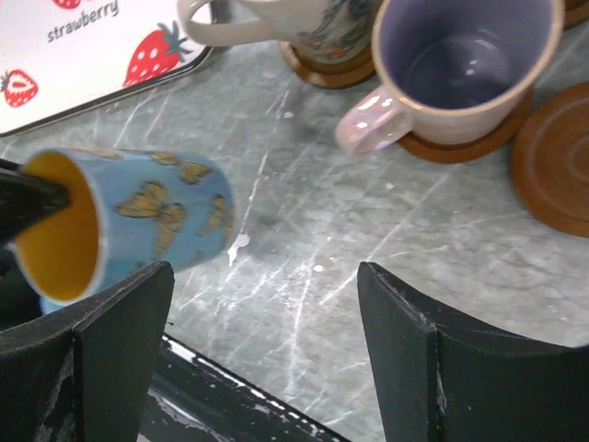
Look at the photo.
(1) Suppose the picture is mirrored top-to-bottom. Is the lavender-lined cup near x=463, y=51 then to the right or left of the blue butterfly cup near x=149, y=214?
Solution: right
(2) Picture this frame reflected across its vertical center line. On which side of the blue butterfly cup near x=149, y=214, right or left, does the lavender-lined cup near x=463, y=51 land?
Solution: left
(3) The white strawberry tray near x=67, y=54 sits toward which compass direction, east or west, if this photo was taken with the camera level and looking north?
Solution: west
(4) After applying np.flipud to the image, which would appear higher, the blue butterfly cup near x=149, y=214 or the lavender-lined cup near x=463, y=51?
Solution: the blue butterfly cup
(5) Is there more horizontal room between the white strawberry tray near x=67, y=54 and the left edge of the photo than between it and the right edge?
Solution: no
